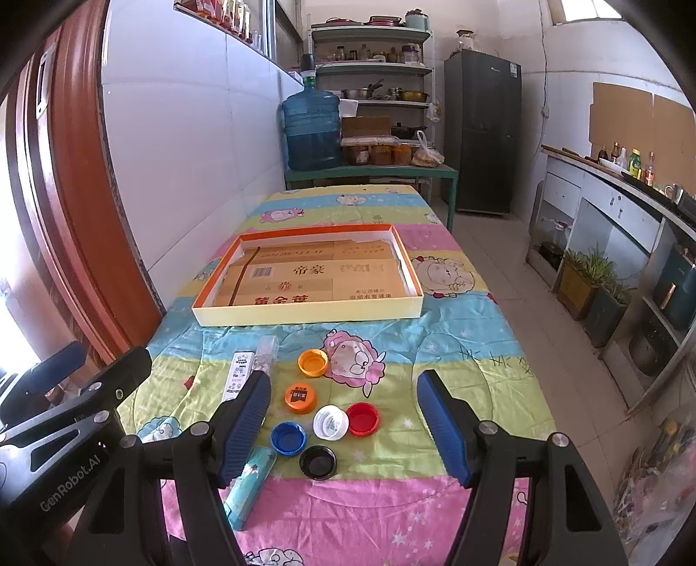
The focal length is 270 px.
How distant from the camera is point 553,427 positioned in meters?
0.19

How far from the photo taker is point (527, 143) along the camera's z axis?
5.348ft

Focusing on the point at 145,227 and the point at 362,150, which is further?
the point at 362,150

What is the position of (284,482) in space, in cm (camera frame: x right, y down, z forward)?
(-5.1, 14.9, 18.3)

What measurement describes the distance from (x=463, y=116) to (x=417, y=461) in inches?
89.03

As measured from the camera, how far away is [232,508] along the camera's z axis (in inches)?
5.97

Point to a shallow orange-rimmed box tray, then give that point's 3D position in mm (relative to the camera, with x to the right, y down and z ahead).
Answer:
(305, 315), at (-49, 13, 324)

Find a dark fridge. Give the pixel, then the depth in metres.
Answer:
[481,131], 1.603 metres

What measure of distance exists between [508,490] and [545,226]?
174.3cm

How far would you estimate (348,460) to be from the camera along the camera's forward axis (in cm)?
19.9

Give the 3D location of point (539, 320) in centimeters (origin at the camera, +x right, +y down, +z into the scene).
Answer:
(92.6, 7.5, 102.7)

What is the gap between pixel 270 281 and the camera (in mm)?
402

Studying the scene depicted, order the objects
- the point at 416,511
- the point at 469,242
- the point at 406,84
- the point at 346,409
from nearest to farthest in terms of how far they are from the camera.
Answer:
the point at 416,511 → the point at 346,409 → the point at 469,242 → the point at 406,84

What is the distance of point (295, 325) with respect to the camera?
0.33 meters

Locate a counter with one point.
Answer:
(609, 205)

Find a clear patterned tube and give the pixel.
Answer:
(266, 351)

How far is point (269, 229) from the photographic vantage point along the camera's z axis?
23.25 inches

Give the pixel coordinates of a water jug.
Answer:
(311, 129)

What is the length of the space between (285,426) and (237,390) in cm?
6.8

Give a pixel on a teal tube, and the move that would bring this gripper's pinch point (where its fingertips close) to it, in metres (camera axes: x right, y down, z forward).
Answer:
(252, 481), offset (-0.076, 0.107, 0.044)

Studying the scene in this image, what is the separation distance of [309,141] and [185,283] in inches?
38.32

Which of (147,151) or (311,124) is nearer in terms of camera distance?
(147,151)

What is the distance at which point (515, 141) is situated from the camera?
1604 millimetres
